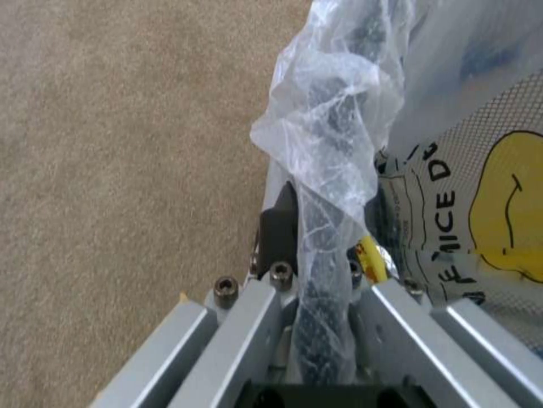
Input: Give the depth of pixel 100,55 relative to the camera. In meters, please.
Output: 0.425m
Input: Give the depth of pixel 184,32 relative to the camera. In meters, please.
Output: 0.467m
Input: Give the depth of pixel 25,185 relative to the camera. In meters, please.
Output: 0.345m
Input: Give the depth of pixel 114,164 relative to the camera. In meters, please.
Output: 0.371m
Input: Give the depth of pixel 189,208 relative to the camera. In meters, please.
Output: 0.370m
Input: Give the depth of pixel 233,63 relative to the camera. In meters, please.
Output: 0.458m
